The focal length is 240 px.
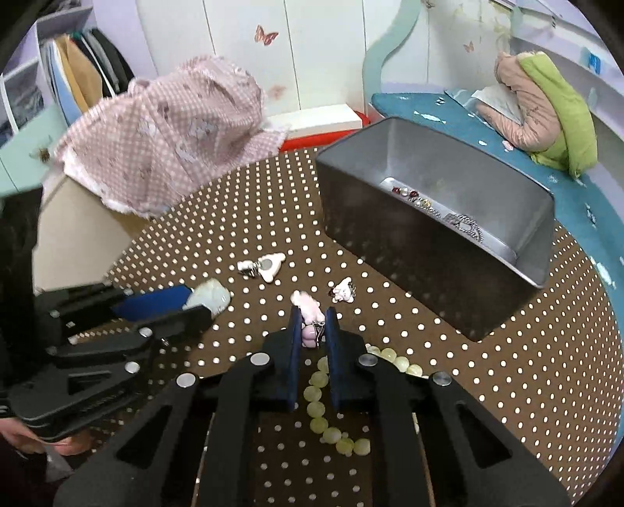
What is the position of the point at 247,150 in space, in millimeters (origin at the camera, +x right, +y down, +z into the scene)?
(-301, -483, 1019)

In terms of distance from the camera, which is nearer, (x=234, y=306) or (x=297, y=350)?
(x=297, y=350)

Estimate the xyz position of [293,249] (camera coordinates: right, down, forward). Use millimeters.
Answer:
(-14, -3, 184)

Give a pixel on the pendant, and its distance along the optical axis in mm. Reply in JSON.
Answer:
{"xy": [213, 298], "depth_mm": 154}

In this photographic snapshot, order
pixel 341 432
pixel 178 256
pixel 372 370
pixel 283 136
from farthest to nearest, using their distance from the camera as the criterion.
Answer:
pixel 283 136 > pixel 178 256 > pixel 341 432 > pixel 372 370

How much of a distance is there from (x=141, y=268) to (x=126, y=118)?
0.58 metres

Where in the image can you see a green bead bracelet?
(320, 406)

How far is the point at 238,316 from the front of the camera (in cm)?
15.5

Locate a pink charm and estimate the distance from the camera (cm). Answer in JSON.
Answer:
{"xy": [307, 304], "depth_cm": 14.5}

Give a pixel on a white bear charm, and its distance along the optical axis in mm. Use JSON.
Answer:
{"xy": [269, 267], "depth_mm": 172}

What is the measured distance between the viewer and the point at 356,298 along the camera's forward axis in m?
0.15

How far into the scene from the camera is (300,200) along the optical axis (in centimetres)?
21.7

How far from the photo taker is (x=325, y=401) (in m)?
0.11

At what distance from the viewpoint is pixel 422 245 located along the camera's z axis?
11.3 centimetres

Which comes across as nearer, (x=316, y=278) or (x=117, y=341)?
(x=117, y=341)

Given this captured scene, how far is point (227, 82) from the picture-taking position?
2.532 ft

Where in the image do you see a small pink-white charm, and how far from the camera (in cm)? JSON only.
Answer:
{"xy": [343, 293], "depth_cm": 14.9}

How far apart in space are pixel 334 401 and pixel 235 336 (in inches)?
3.83

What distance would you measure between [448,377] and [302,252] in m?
0.14

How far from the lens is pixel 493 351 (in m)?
0.11

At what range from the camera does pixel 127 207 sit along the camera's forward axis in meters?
0.65

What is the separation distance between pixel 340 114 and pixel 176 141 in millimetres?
849

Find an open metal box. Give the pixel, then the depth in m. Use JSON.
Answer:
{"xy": [410, 249], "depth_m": 0.123}
